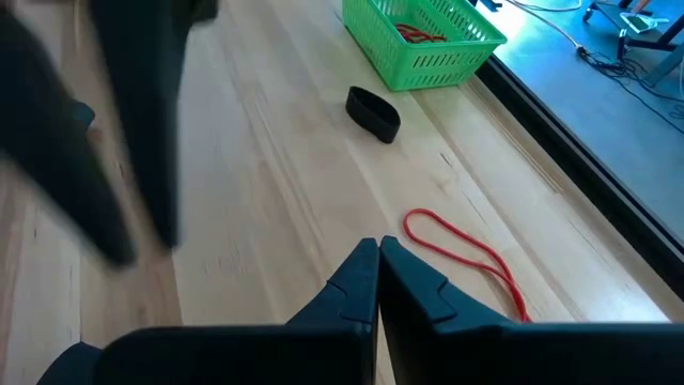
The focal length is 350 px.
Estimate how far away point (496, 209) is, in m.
0.264
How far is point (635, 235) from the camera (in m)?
0.269
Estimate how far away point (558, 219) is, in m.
0.271
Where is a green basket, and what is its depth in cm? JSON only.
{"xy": [423, 64], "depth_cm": 30.1}
